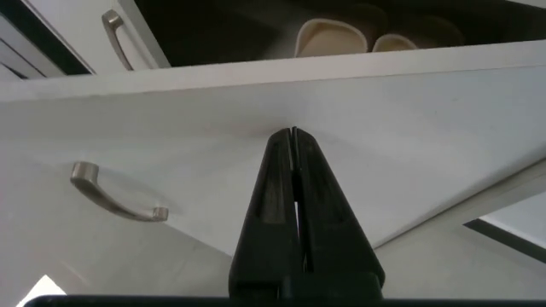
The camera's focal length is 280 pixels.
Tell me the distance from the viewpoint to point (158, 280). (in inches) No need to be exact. About 36 in from the camera.
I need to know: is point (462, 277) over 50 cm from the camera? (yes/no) yes
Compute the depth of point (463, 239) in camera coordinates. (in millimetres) 874 mm.
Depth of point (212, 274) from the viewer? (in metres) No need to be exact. I'd estimate 0.91 m.
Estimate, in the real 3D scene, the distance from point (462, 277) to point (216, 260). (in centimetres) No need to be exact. Looks like 76 cm.
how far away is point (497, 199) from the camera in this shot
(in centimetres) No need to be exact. 20 cm from the camera.
